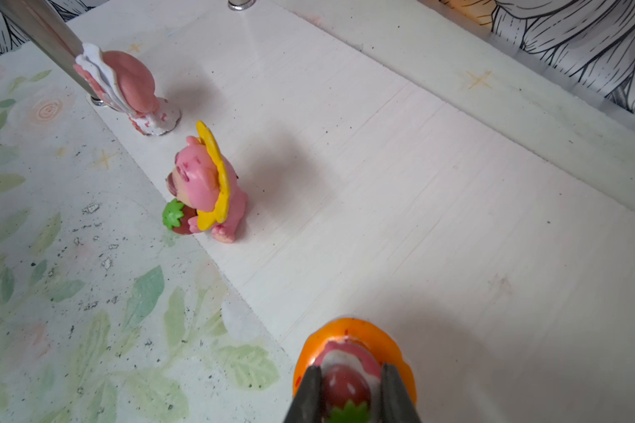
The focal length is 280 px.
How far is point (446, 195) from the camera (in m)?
0.186
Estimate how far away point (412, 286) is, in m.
0.164
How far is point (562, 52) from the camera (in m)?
0.316
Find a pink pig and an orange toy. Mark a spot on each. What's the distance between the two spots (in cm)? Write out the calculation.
Pink pig: at (194, 181), depth ≈ 14.7 cm
Orange toy: at (374, 336), depth ≈ 11.4 cm
Offset across the image ≈ 11.1 cm
Depth offset = 14.7 − 11.4 = 3.3 cm
Straight-line distance = √(offset across the image² + depth offset²) = √(11.1² + 3.3²) = 11.6 cm
